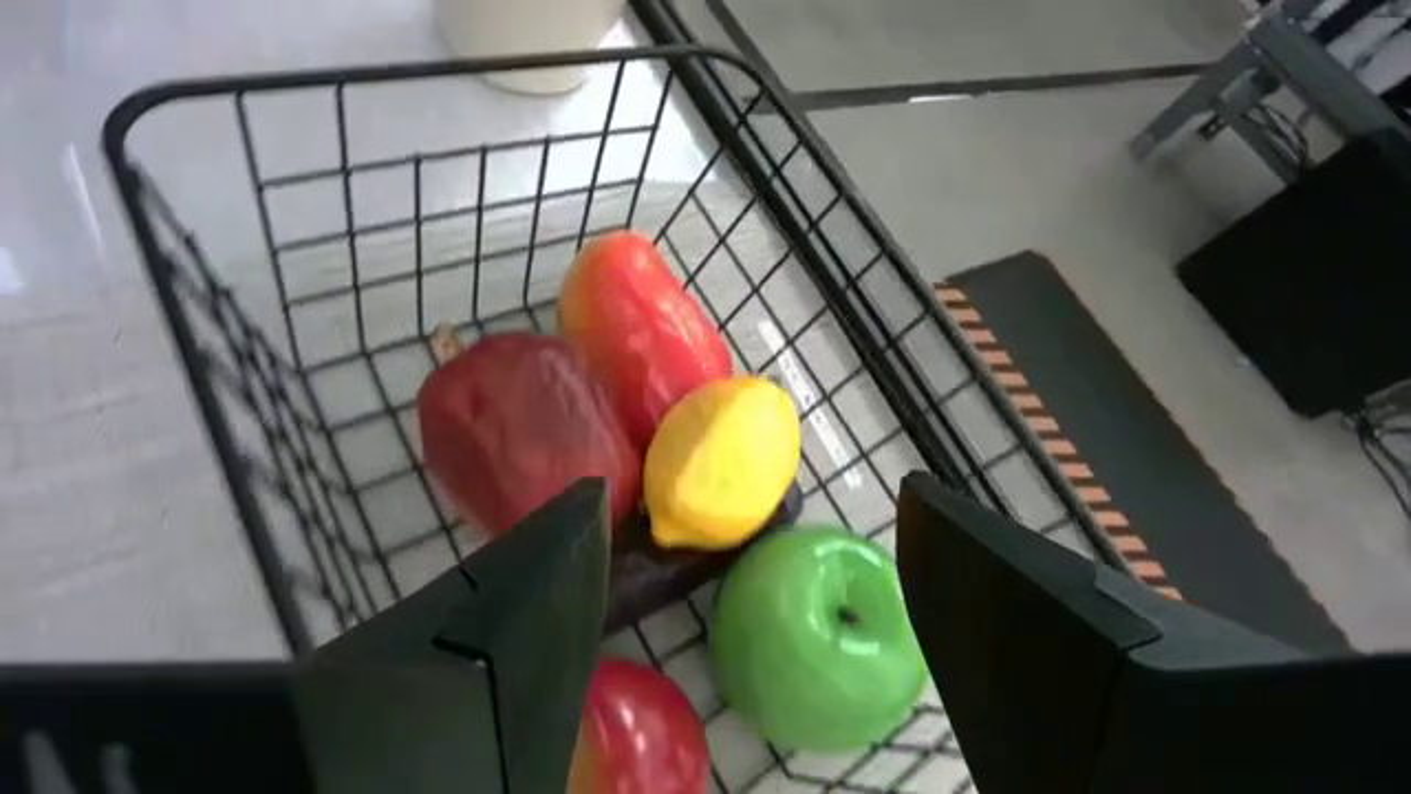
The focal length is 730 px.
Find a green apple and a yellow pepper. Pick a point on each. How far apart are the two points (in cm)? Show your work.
Green apple: at (821, 640), depth: about 23.7 cm
Yellow pepper: at (722, 459), depth: about 24.6 cm
Gap across the image: about 6.7 cm
Depth gap = 24.6 - 23.7 = 0.9 cm
Distance = sqrt(gap across the image^2 + depth gap^2) = sqrt(6.7^2 + 0.9^2) = 6.8 cm
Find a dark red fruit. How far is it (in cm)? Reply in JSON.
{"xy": [519, 431], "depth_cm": 24.2}
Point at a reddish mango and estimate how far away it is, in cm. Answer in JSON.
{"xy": [642, 327], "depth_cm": 28.4}
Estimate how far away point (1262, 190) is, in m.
2.752
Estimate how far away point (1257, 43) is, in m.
2.191
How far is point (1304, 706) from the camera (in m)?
0.043
